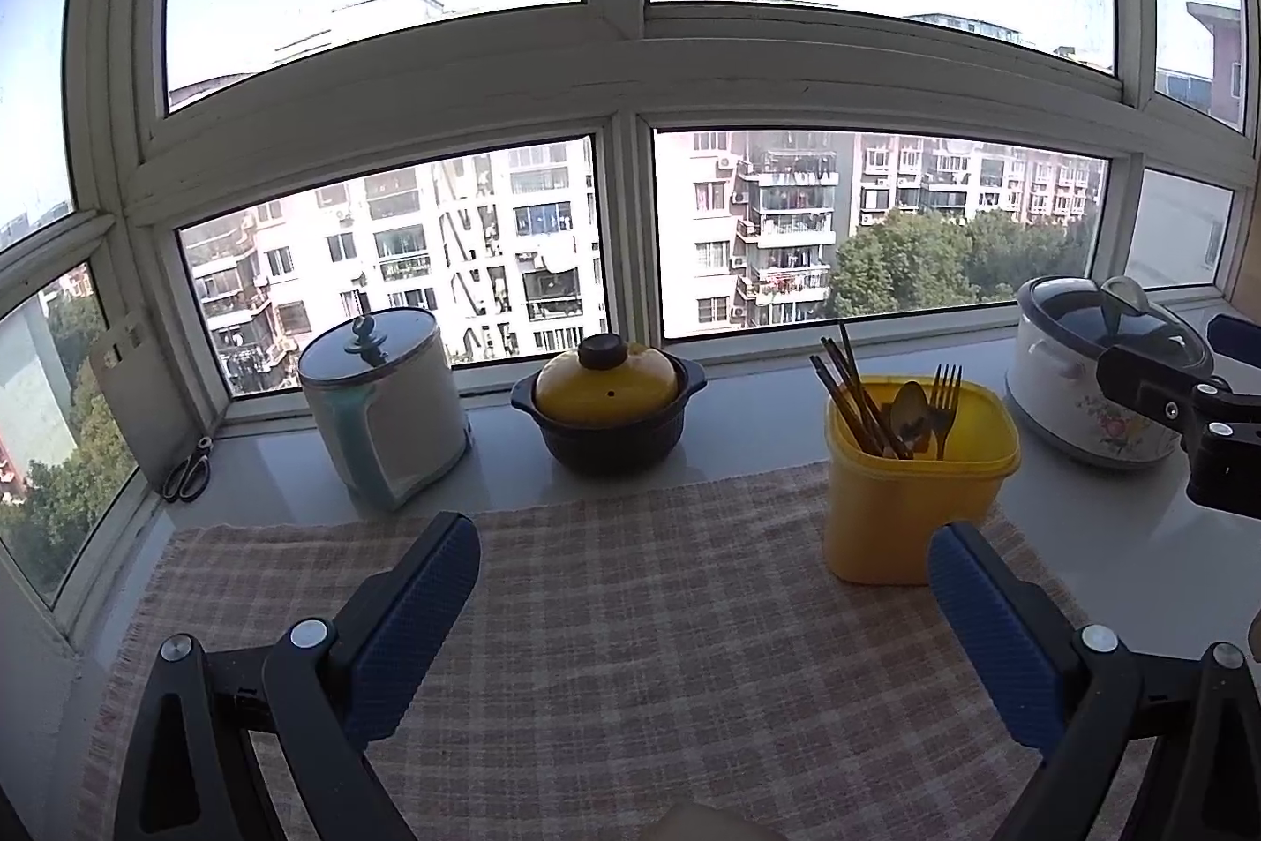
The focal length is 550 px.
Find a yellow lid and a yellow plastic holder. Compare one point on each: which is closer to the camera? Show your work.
Yellow lid: at (610, 379), depth ≈ 51.4 cm
Yellow plastic holder: at (889, 507), depth ≈ 34.9 cm
Compare the depths: 34.9 < 51.4
Closer to the camera: yellow plastic holder
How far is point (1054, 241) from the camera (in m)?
0.810
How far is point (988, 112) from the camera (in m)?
0.599
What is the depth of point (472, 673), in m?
0.333
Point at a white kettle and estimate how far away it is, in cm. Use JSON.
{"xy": [375, 379], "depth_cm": 43.5}
